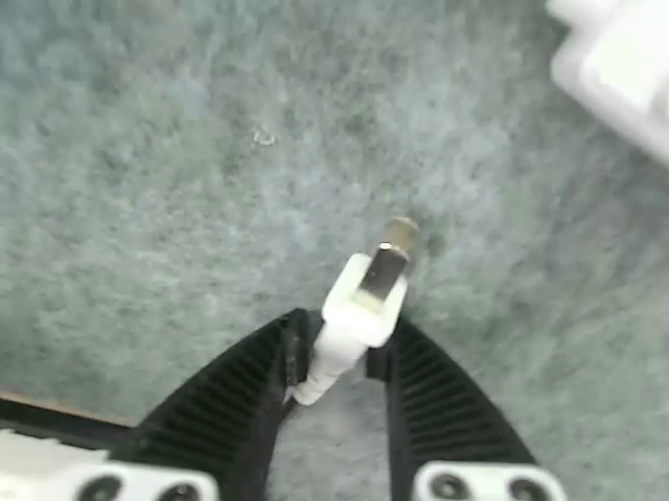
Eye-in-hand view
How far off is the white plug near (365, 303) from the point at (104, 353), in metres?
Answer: Straight line: 0.080 m.
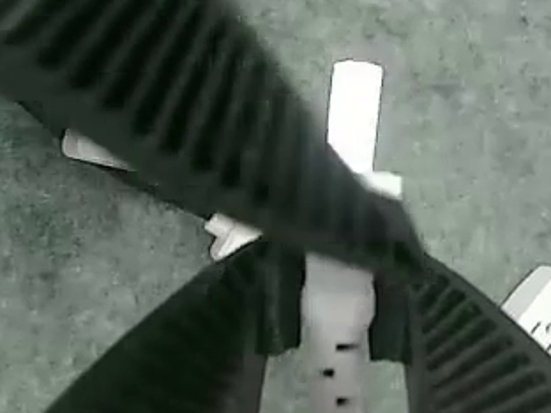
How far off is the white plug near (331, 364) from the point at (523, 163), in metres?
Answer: Straight line: 0.255 m.
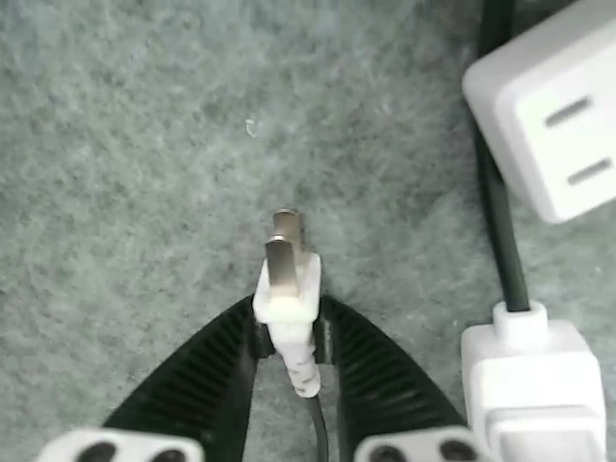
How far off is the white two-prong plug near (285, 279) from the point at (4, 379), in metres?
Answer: Straight line: 0.121 m.
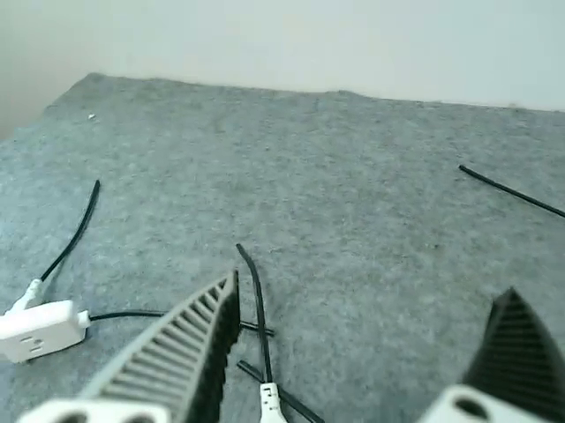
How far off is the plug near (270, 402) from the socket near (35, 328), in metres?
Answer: Straight line: 0.158 m.
